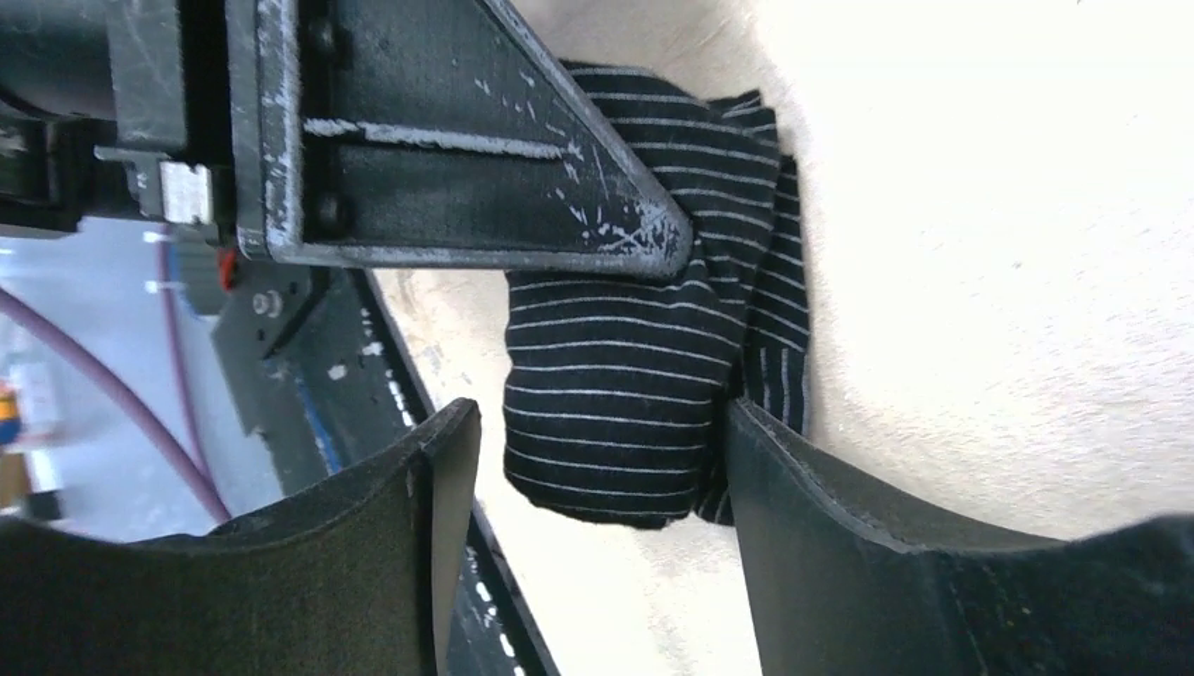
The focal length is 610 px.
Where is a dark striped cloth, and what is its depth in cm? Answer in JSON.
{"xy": [635, 352], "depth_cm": 13.9}
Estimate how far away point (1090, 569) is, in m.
0.040
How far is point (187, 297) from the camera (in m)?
0.352
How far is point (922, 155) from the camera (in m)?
0.135
